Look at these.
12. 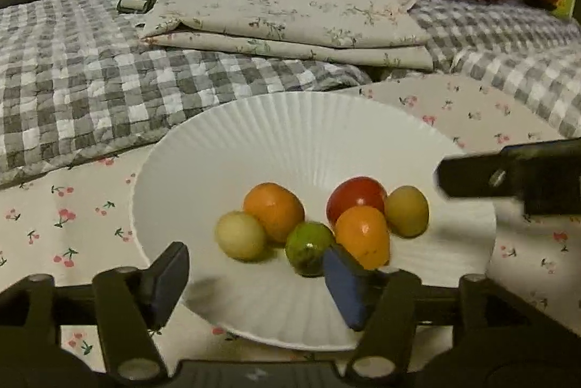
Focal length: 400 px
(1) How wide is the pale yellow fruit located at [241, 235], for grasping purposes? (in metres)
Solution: Approx. 0.026 metres
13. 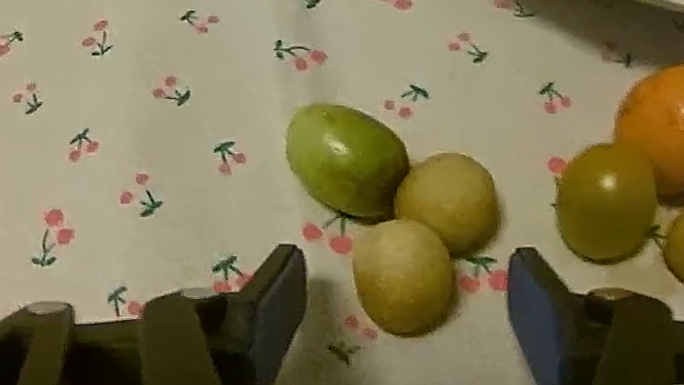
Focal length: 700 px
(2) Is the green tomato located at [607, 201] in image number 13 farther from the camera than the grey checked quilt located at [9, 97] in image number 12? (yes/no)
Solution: No
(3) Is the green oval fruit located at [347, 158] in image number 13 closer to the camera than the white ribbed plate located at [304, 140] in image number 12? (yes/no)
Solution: Yes
